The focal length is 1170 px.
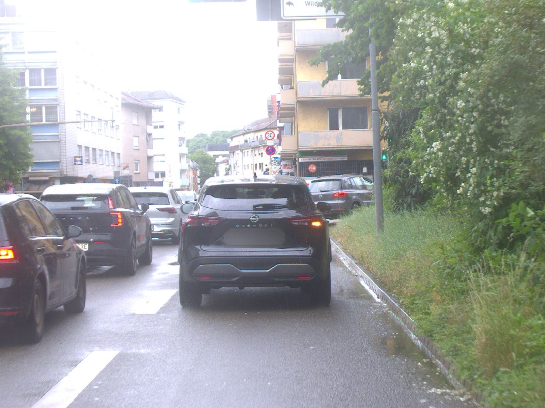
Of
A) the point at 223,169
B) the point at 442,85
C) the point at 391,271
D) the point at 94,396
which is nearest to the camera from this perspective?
the point at 94,396

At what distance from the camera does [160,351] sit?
34.6 feet

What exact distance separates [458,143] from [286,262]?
2841 millimetres

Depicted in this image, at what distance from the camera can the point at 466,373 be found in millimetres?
8293

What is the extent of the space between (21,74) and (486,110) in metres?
68.4

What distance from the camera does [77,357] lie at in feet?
33.4

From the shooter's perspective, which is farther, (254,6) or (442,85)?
(254,6)

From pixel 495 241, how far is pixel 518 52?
6.73ft

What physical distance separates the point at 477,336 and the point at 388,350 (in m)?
1.80

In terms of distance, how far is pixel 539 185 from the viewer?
8930 millimetres

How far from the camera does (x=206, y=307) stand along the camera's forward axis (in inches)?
517

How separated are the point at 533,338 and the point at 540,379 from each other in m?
0.80

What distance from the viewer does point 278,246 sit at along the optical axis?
1309 cm

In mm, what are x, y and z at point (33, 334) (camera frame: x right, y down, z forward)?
(-2189, 1187, 10737)

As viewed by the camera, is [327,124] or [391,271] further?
[327,124]

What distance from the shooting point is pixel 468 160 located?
11112 mm

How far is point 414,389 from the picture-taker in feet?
27.8

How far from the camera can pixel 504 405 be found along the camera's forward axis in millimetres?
6794

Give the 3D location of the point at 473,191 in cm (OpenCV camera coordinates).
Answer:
(182, -11, 1051)

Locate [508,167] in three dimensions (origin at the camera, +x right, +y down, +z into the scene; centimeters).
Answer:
(212, -33, 1045)

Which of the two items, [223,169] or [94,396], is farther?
[223,169]

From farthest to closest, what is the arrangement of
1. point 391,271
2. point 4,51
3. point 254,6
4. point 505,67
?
point 4,51 > point 254,6 > point 391,271 > point 505,67

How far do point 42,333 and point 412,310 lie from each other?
398 centimetres
